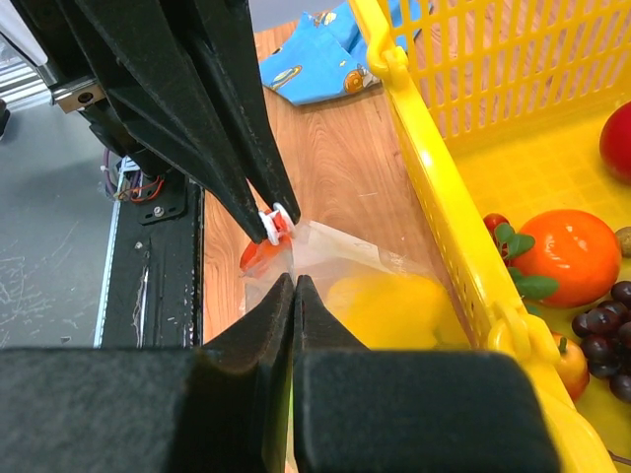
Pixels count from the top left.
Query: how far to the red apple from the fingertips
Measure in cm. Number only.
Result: 36.8
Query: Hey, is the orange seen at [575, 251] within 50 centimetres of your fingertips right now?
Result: Yep.
